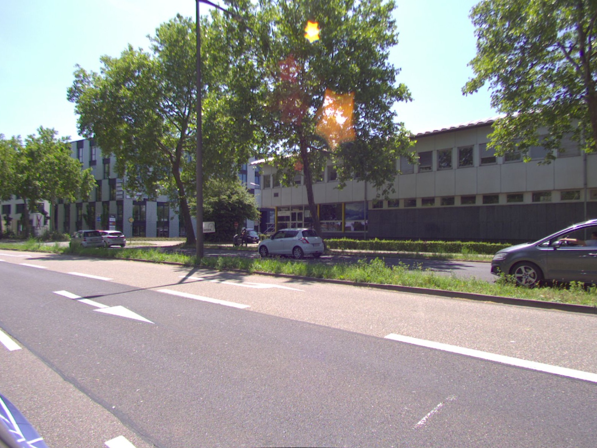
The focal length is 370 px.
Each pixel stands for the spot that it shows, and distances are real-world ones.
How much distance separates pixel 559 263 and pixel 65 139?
229 feet

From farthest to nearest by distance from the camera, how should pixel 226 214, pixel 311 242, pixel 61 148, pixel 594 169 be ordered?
pixel 61 148, pixel 226 214, pixel 594 169, pixel 311 242

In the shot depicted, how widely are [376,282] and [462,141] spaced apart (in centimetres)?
2098

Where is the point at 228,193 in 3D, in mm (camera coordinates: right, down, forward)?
(-8340, -3593, 44516)

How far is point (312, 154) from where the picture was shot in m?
24.2

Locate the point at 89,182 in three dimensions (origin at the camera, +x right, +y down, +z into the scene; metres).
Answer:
(-30.87, -5.94, 55.07)

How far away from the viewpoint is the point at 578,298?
6886 millimetres

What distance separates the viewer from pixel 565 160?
73.6 feet

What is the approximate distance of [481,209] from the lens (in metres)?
26.1

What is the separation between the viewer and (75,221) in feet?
231

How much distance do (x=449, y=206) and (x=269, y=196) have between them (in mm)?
19170

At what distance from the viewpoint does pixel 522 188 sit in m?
24.0

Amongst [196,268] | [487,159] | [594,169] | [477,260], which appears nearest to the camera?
[196,268]

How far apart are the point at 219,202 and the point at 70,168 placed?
23.7 meters

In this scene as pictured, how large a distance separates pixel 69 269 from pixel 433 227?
934 inches

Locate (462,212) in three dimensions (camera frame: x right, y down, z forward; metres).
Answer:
(11.90, -0.79, 26.92)

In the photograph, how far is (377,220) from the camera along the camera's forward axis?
3169 cm

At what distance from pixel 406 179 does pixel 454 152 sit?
4.08 metres

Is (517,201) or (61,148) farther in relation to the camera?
(61,148)

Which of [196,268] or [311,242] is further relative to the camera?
[311,242]

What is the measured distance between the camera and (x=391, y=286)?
8.95 m

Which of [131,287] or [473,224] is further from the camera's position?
[473,224]

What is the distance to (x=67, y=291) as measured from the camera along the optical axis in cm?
939
